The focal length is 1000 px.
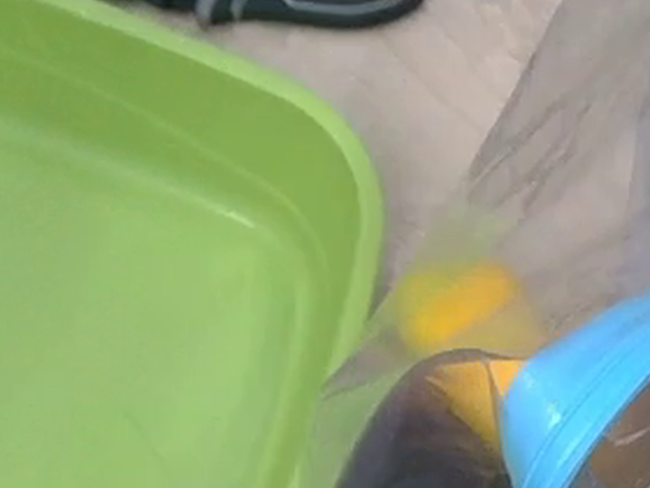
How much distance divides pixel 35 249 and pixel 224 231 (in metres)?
0.074

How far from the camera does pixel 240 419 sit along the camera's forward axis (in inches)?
16.55

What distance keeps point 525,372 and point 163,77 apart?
1.039ft

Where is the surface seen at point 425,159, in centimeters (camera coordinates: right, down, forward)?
(4.7, -3.9, 47.1)

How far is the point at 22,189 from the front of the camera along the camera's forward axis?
1.529 feet

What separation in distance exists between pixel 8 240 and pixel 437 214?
17.6cm

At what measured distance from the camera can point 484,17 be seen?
506 millimetres

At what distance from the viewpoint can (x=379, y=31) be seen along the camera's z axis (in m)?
0.501

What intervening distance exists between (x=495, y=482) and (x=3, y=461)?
12.69 inches

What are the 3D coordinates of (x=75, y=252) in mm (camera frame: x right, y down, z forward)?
(-99, 5, 452)

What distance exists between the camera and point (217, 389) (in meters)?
0.425

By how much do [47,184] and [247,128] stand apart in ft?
0.327

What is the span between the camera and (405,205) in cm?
46.1

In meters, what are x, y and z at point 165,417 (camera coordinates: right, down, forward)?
(-0.061, 0.069, 0.421)

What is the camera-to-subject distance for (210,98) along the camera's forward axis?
0.415 meters

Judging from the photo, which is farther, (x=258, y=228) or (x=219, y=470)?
(x=258, y=228)

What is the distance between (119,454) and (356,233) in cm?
13.0

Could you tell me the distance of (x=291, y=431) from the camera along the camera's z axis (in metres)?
0.411

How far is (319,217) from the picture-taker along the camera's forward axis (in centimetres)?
42.2
